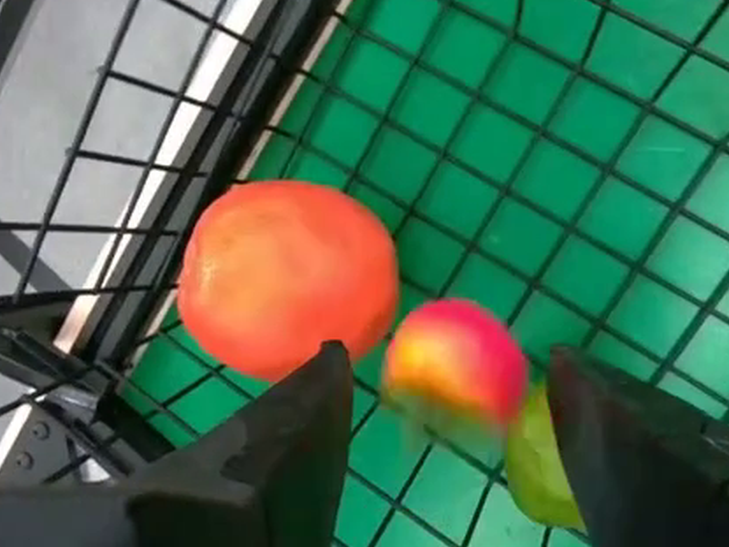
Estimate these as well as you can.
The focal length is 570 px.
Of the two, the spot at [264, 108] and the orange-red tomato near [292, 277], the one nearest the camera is the orange-red tomato near [292, 277].
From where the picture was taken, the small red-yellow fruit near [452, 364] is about 11.3 centimetres away.
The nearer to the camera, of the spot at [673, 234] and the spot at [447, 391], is the spot at [447, 391].
